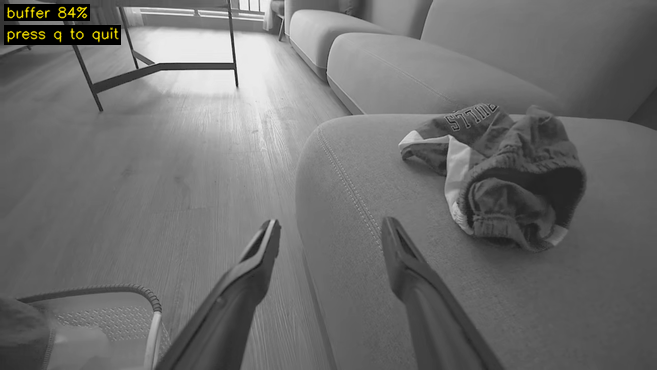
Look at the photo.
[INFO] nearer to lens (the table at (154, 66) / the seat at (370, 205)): The seat.
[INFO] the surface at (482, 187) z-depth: 20.8 centimeters.
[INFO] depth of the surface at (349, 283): 27.9 centimeters.
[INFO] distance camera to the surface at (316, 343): 47.9 centimeters.
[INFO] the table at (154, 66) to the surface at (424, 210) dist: 159.0 centimeters.
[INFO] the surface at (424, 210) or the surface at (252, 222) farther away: The surface at (252, 222).
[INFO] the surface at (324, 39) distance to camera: 156.7 centimeters.
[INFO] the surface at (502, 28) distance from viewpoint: 104.7 centimeters.
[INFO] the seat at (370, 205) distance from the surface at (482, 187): 10.9 centimeters.
